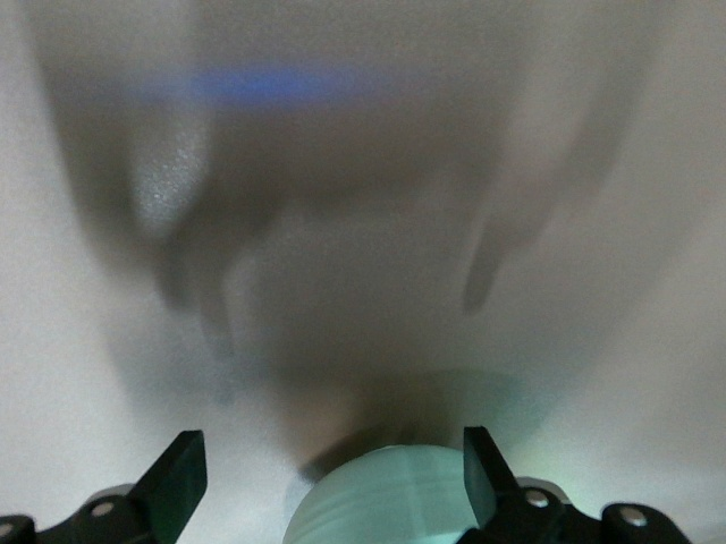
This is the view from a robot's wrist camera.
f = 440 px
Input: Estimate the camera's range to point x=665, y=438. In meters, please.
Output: about 0.286 m
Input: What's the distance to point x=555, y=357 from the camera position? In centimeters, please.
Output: about 20.7 cm
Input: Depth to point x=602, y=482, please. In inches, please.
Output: about 12.4 in
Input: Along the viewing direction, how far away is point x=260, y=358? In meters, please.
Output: about 0.174 m
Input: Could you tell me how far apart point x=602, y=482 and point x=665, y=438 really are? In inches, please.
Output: about 2.3 in
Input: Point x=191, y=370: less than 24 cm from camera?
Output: yes
